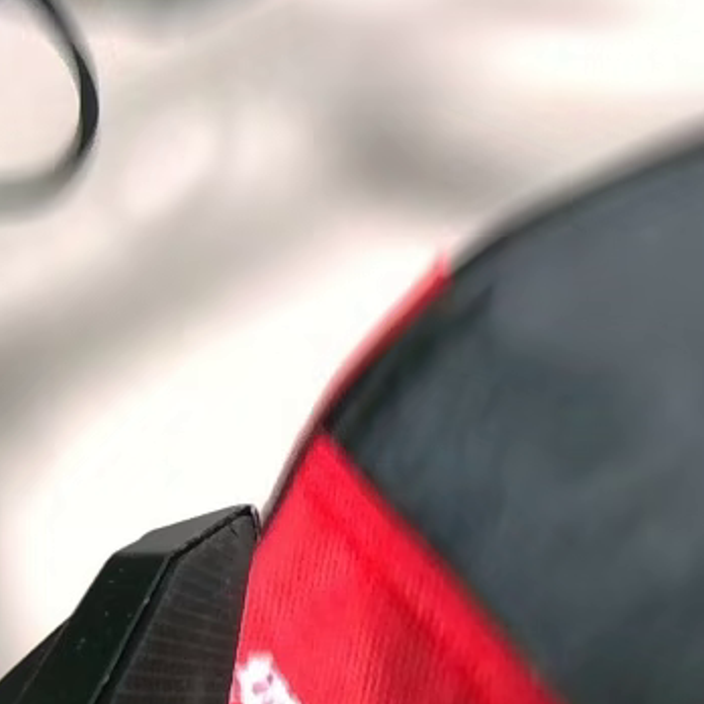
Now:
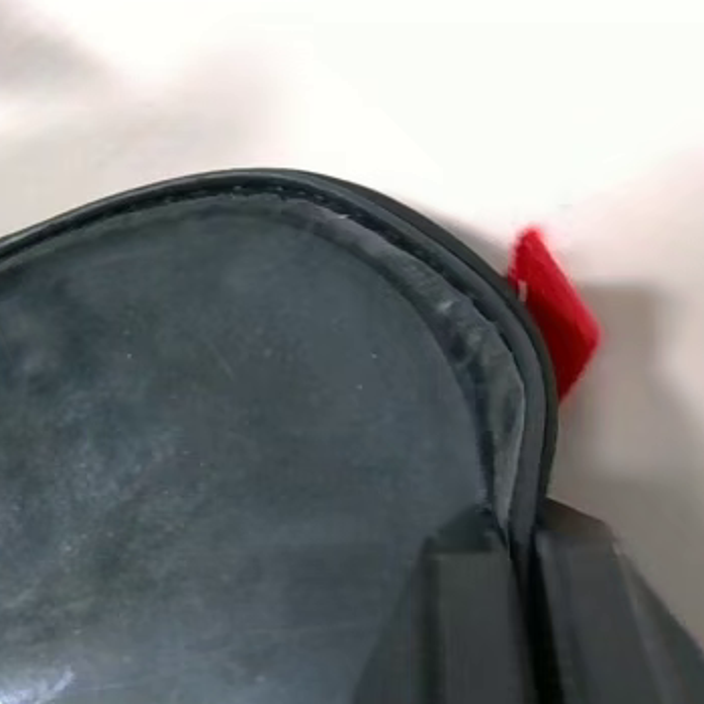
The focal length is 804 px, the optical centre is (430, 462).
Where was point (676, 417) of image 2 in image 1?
out of view
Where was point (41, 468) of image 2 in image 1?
[663, 372]
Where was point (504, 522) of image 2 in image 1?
on the gripper
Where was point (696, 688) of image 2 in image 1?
on the gripper
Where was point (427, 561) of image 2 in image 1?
on the gripper
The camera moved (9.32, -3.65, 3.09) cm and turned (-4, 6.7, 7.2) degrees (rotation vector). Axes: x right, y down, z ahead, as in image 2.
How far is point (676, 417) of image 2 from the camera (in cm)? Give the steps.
Same point in image 1: out of view, so can't triangulate
Depth ≈ 12.4 cm
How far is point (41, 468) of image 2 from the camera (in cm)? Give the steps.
Same point in image 1: (663, 372)
Lens distortion: small
Corrected for the turn = (663, 372) rotated by (4, -6.7, -7.2) degrees = (550, 295)
Shift in x = 550 − 41 = 509 px
Pixels from centre = 550 − 430 = 120 px
Depth = (focal length × move right − pixels from centre × move ahead) / shift = (804 × 9.32 − 120 × 3.09) / 509 = (7493.28 − 370.8) / 509 = 7122.48 / 509 = 14.0 cm
